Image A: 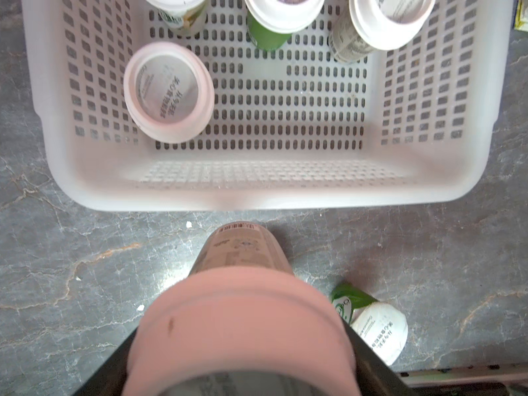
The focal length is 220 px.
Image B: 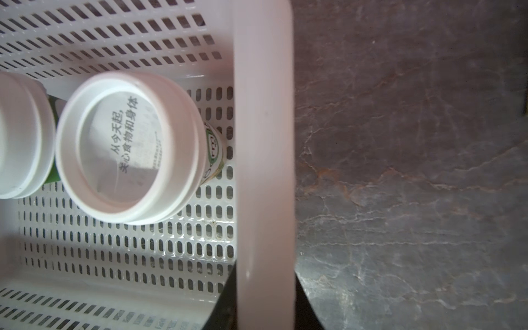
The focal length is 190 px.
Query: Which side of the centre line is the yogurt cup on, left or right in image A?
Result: Left
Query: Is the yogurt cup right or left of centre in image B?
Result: Left
